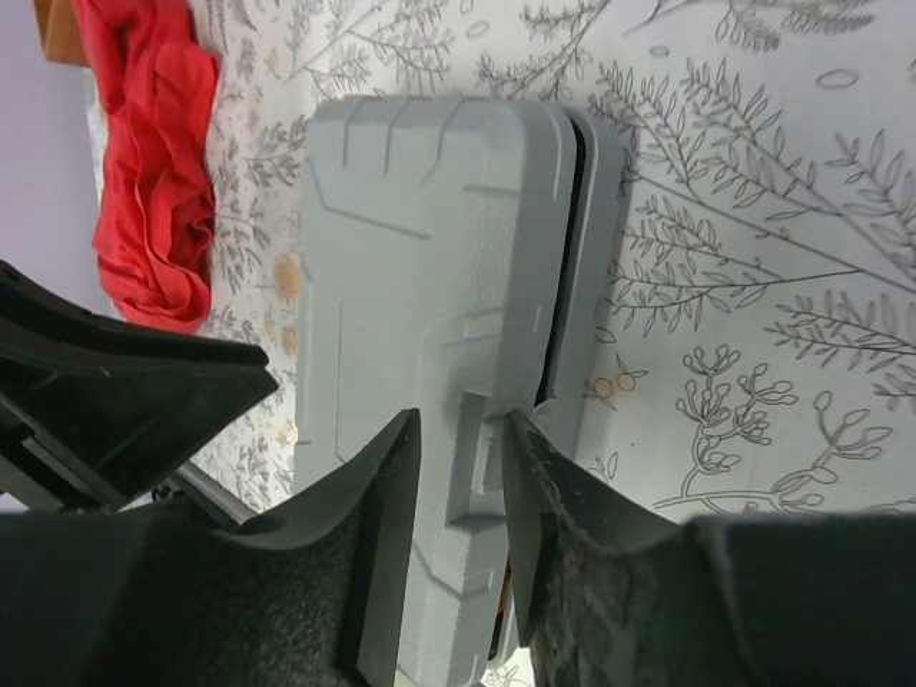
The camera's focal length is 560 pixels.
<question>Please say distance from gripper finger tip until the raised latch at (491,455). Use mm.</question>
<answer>roughly 22 millimetres</answer>
